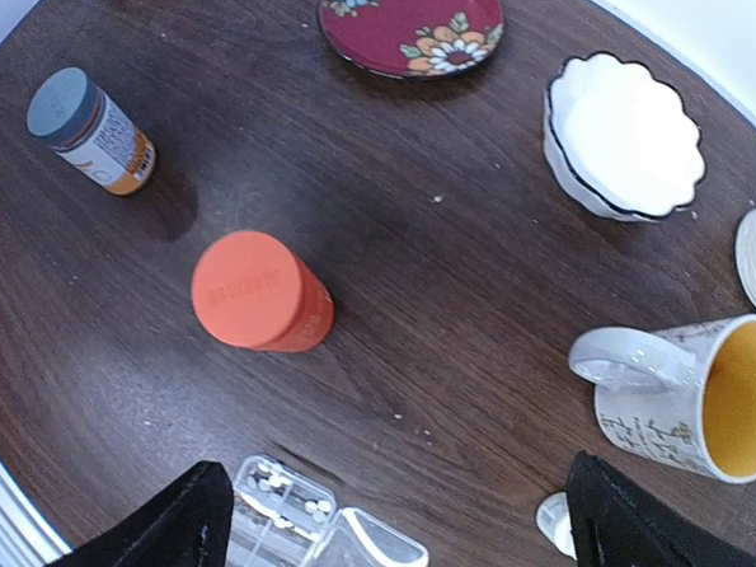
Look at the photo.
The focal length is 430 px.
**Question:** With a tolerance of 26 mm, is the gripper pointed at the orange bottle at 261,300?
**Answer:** No.

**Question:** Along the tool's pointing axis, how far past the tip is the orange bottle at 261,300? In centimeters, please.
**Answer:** Around 9.4 cm.

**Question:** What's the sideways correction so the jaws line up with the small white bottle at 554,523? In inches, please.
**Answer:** Right: 3.9 in.

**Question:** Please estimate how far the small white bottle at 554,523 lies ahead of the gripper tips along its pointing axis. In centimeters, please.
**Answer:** Around 7.5 cm.

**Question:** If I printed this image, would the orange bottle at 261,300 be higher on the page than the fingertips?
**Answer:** Yes.

